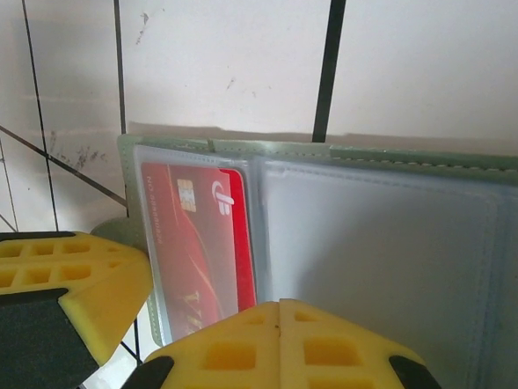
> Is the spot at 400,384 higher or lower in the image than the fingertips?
lower
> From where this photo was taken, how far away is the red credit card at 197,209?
approximately 0.123 metres
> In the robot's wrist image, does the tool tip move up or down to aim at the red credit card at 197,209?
up
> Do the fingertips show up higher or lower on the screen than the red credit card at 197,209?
lower
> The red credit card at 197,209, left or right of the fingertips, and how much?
left by 0.029 metres
